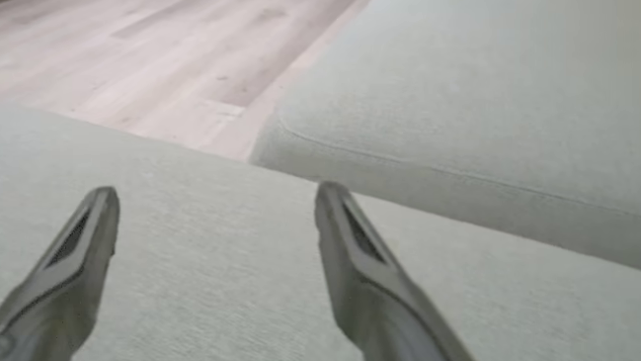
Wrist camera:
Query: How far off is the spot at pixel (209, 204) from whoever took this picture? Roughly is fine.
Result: Maybe 37 centimetres.
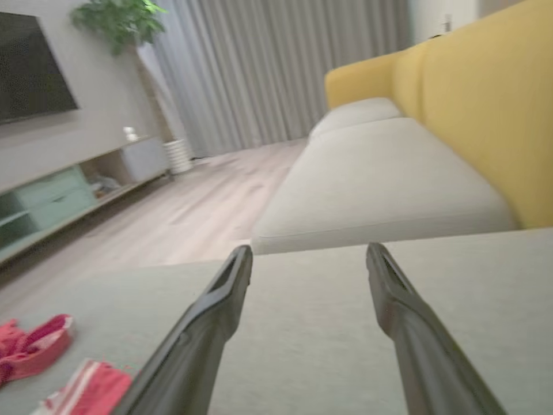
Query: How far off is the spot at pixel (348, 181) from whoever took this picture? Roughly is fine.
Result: Maybe 71 centimetres.
